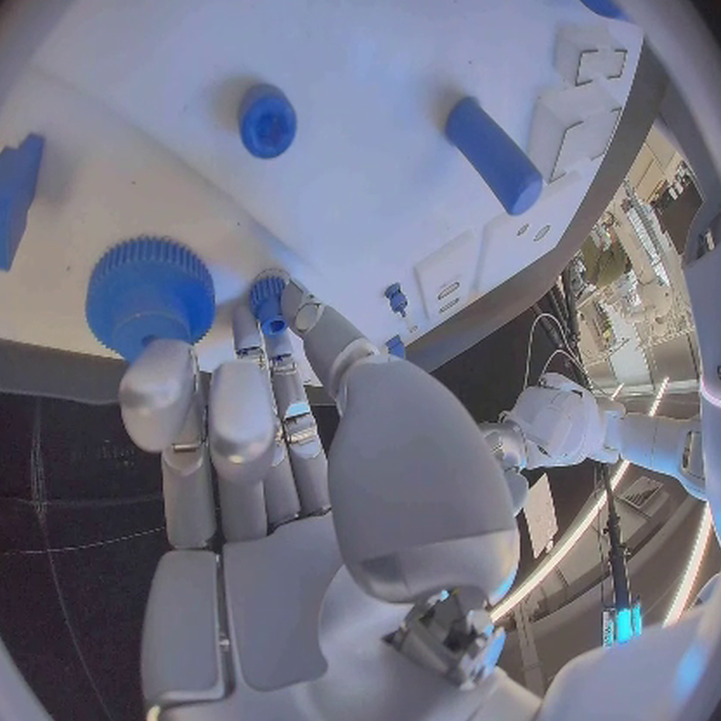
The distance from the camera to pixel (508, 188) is 2.8 inches.
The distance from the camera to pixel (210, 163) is 2.4 inches.
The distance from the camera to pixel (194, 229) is 3.1 inches.
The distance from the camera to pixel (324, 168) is 3.4 inches.
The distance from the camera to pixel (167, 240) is 2.9 inches.
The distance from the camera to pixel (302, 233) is 4.3 inches.
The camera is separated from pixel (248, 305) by 5.1 inches.
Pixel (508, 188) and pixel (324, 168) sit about 2.9 inches from each other.
